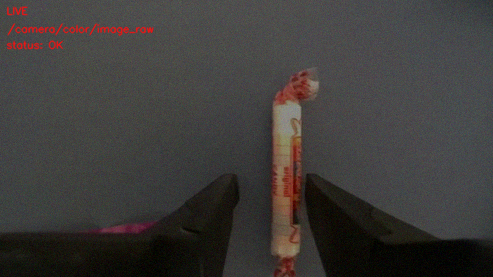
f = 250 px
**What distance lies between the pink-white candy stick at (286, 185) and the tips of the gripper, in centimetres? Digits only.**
1.8

